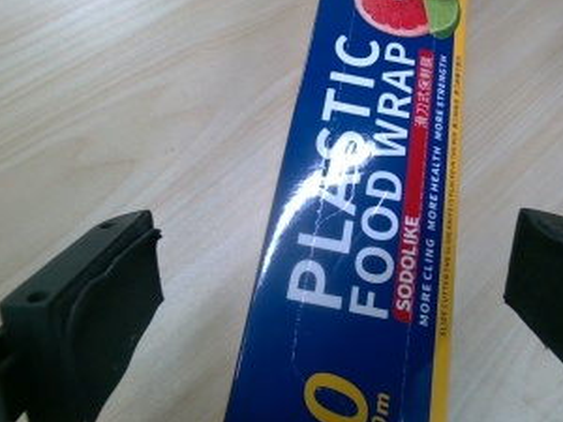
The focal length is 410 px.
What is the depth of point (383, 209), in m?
0.11
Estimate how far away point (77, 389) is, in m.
0.06
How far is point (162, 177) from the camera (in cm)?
16.2
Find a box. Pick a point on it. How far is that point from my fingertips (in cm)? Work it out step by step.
Where the fingertips would meet: at (327, 229), depth ≈ 11.4 cm
Box: at (344, 361), depth ≈ 9.6 cm
Ahead = object depth - fingertip depth = 9.6 - 11.4 = -1.8 cm
Right of the fingertips ≈ 0.2 cm
Down from the fingertips ≈ 3.0 cm
Distance = √(ahead² + right² + down²) = √((-1.8)² + 0.2² + 3.0²) = 3.5 cm
